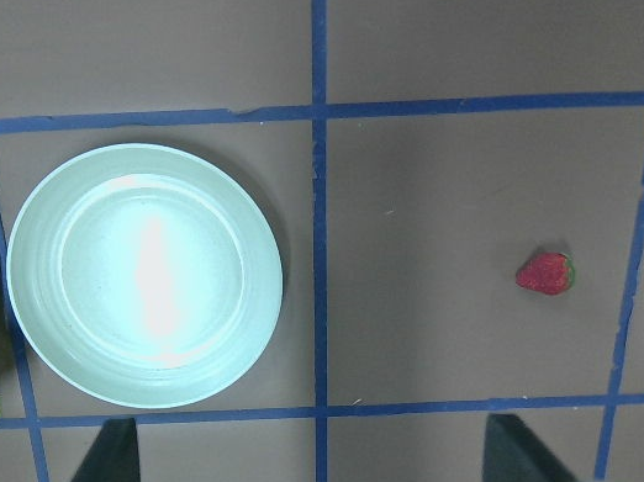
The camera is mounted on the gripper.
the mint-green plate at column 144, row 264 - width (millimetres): 193
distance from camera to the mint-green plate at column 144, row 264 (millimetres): 425
